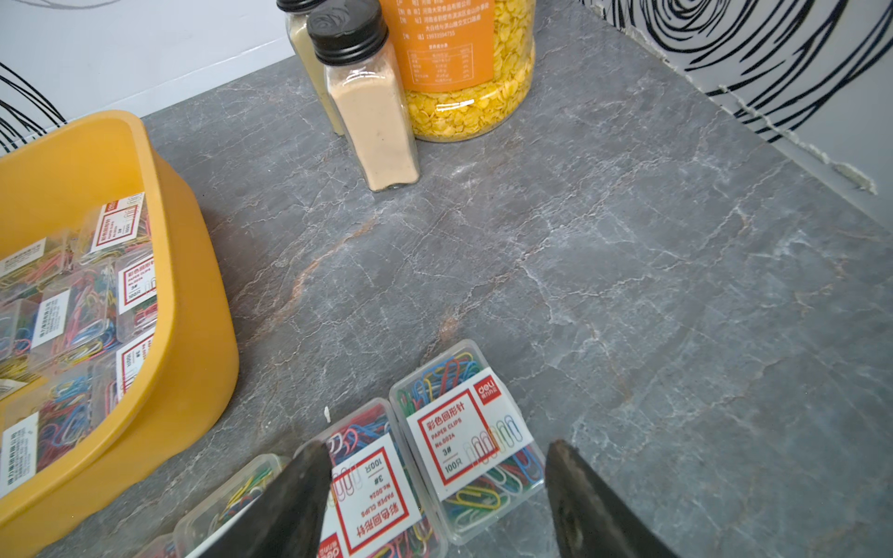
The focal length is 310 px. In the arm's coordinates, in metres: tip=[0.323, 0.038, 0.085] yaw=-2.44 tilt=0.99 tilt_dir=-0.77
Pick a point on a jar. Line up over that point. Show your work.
Jar: at (451, 113)
Spot straight below the gripper: (456, 461)
Offset right in the picture: about 0.003 m
Offset up in the picture: about 0.212 m
Picture right, in the arm's axes = (cos(yaw), sin(yaw)) = (cos(-2.44), sin(-2.44)) = (-0.764, -0.645)
Picture up, in the arm's axes = (-sin(yaw), cos(yaw)) = (0.645, -0.764)
Move = offset right * picture right + offset up * picture up = 0.003 * (-0.764, -0.645) + 0.212 * (0.645, -0.764) = (0.134, -0.164) m
Goal = tip + move = (0.323, 0.038) + (0.134, -0.164) = (0.457, -0.126) m
Distance to move = sqrt(0.134^2 + (-0.164)^2) = 0.212 m
Already lined up (within 0.02 m)? 0.212 >= 0.02, so no
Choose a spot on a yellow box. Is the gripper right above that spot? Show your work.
Yellow box: at (94, 163)
Spot straight below the gripper: (456, 461)
Offset right in the picture: about -0.273 m
Offset up in the picture: about 0.187 m
Picture right, in the arm's axes = (cos(yaw), sin(yaw)) = (cos(-2.44), sin(-2.44)) = (-0.764, -0.645)
Picture up, in the arm's axes = (-sin(yaw), cos(yaw)) = (0.645, -0.764)
Move = offset right * picture right + offset up * picture up = -0.273 * (-0.764, -0.645) + 0.187 * (0.645, -0.764) = (0.329, 0.033) m
Goal = tip + move = (0.323, 0.038) + (0.329, 0.033) = (0.652, 0.071) m
Distance to move = sqrt(0.329^2 + 0.033^2) = 0.331 m
Lined up (within 0.02 m)? 0.331 >= 0.02, so no
